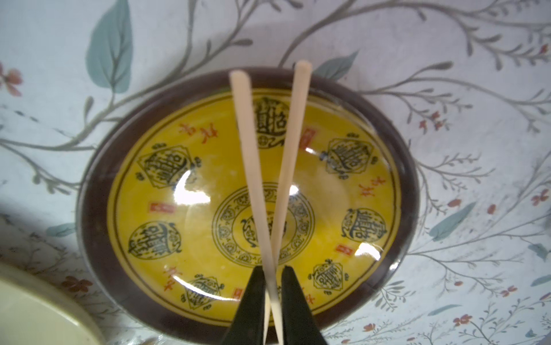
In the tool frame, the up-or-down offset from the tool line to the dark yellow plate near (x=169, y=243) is 1.1 cm up.
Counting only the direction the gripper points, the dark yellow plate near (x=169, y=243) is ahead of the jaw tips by 1.0 cm.
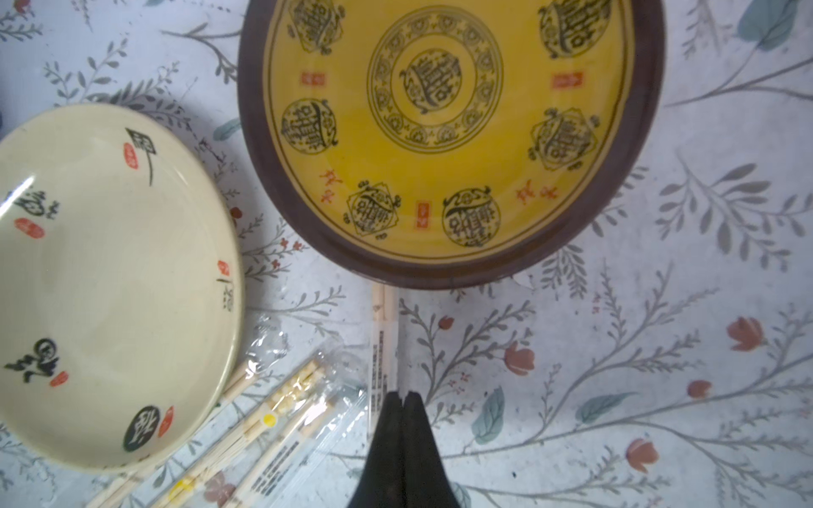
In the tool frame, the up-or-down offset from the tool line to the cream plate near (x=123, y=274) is 1.5 cm up.
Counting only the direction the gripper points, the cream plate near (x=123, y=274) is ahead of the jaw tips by 5.7 cm.
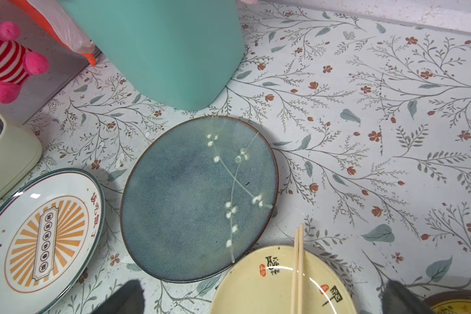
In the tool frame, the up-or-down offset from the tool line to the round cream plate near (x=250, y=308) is 16.7 cm down.
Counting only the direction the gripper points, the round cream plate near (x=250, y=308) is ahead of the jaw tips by 10.6 cm.
